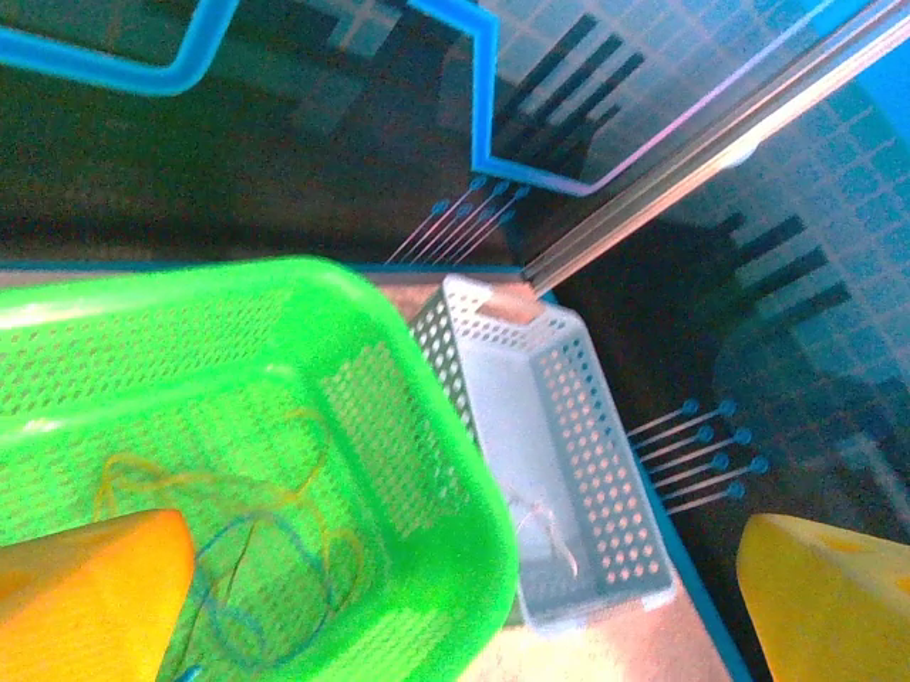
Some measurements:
1. The green basket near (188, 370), relative to the gripper: left side or right side?
left
2. How far must you still advance to be level with the green basket?
243 millimeters
